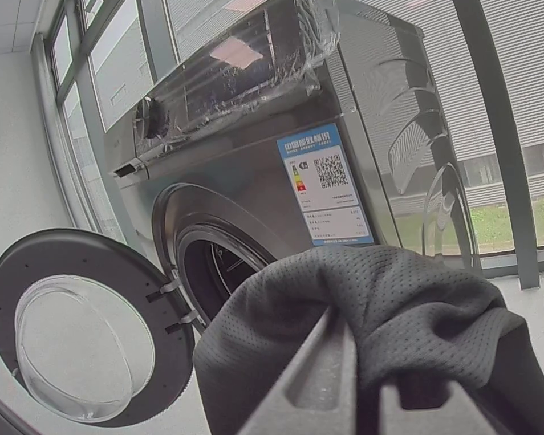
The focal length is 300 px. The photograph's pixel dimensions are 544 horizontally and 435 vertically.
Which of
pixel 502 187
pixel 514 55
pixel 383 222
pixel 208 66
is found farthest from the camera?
pixel 502 187

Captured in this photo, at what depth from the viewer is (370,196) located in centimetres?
23.8

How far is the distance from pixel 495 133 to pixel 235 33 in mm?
725

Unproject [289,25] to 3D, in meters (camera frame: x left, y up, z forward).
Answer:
(-0.007, 0.152, 0.207)

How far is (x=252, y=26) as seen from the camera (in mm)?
236

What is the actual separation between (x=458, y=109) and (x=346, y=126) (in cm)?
72.7

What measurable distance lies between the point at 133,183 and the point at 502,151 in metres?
0.883

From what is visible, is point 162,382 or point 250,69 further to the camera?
point 162,382

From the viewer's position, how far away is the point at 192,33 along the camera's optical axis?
54.62 inches

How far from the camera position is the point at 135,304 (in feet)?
1.975

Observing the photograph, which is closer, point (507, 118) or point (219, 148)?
point (219, 148)

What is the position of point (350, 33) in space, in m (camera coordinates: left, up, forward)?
(-0.067, 0.171, 0.234)

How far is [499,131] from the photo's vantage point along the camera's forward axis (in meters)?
0.603

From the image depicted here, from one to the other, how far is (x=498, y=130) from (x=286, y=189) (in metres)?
0.679

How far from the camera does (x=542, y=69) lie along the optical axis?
0.534m

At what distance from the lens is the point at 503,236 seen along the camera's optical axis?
79.8 centimetres

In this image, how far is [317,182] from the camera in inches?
10.24

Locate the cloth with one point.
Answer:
(404, 318)
